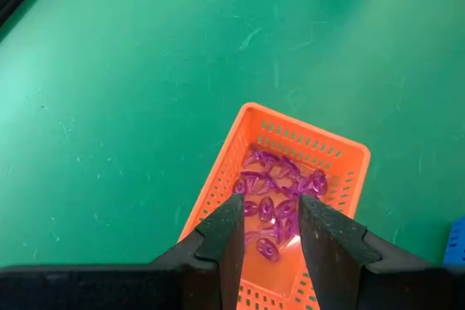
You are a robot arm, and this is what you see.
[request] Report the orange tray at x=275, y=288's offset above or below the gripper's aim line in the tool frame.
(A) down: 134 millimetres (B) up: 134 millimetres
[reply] A
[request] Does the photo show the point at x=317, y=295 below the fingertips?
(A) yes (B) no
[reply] A
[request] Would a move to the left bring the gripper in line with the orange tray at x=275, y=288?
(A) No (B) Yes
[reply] A
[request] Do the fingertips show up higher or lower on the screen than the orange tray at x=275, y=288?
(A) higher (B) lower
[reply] A
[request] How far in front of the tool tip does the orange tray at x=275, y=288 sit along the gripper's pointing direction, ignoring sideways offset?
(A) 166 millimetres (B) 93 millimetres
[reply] B
